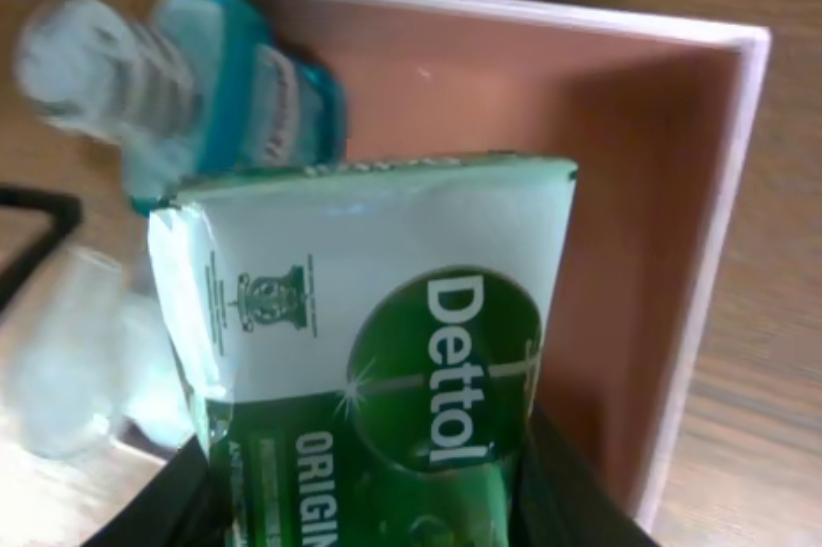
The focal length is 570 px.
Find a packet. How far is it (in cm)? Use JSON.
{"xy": [356, 275], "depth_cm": 6.2}
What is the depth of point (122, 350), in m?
0.321
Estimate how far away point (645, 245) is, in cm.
25.9
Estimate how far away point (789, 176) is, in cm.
24.5
